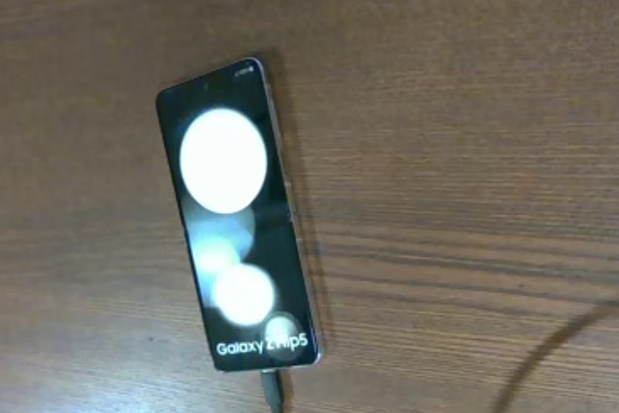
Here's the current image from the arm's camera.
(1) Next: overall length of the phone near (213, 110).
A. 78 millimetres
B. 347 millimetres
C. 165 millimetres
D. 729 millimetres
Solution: C. 165 millimetres
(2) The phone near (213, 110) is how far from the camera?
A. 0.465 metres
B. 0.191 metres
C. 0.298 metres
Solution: C. 0.298 metres
